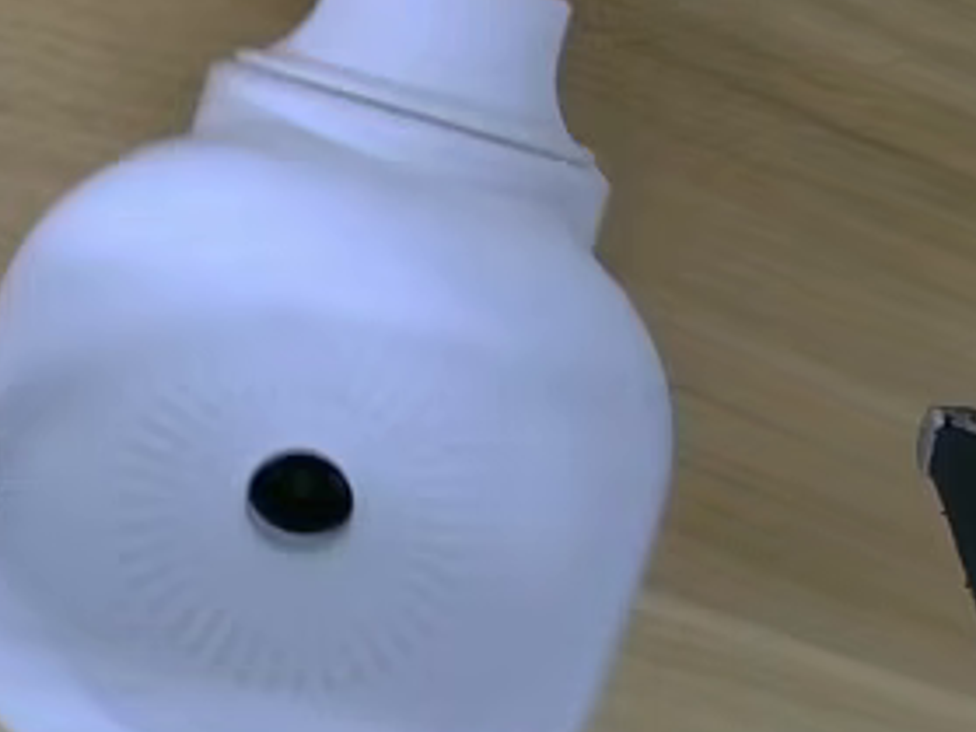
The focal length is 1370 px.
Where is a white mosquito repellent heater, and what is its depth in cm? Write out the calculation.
Location: (323, 520)
Edges: (52, 211), (665, 396)
Size in the image = √((665 − 52)² + (396 − 211)²) = 640 px
Physical size ≈ 4.8 cm
Distance = focal length × physical size / size in the image = 1370 × 4.8 / 640 = 10.3 cm
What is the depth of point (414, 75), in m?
0.106
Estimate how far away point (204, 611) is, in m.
0.100
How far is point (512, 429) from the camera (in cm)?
9.8
